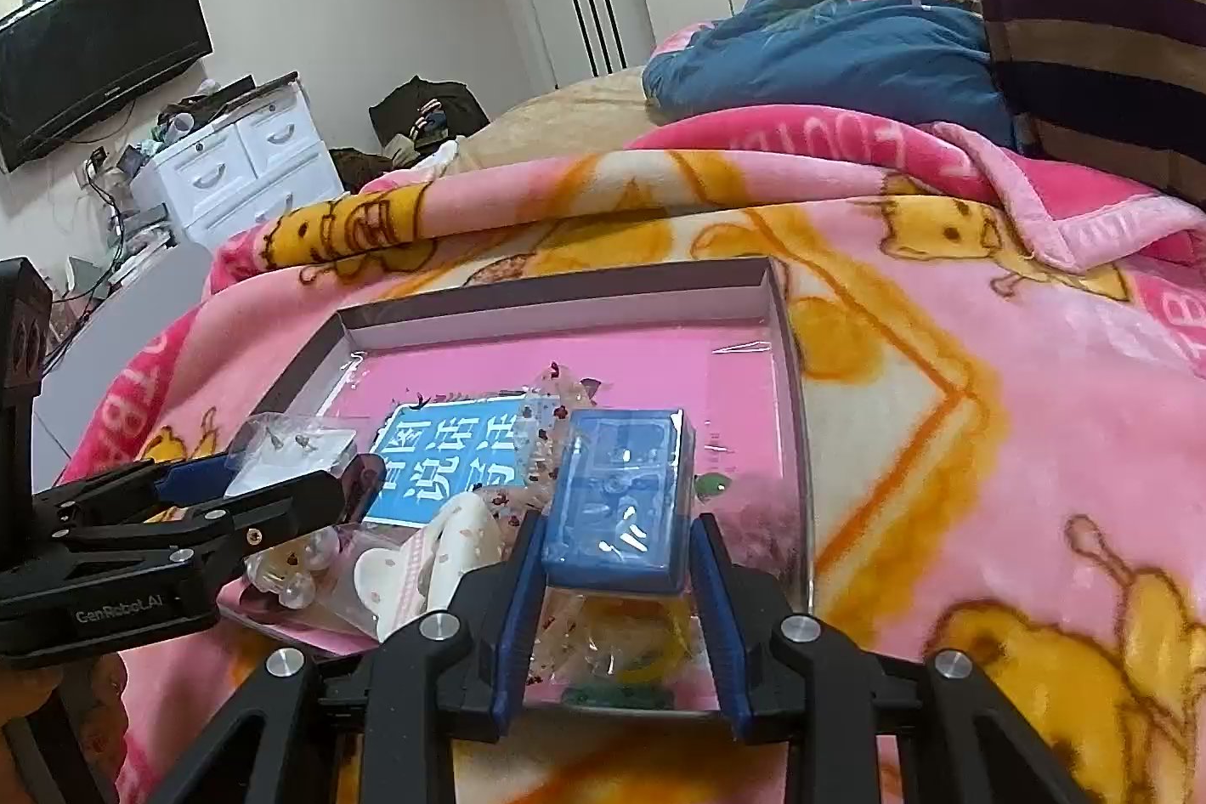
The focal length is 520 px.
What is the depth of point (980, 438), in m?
0.192
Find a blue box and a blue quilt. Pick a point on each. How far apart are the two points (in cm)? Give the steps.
Blue box: at (625, 483), depth ≈ 11.6 cm
Blue quilt: at (880, 33), depth ≈ 35.2 cm
Gap across the image ≈ 43.5 cm
Depth gap = 35.2 − 11.6 = 23.6 cm
Total distance = √(gap across the image² + depth gap²) = √(43.5² + 23.6²) = 49.5 cm
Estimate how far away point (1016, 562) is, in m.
0.148
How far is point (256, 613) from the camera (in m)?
0.184
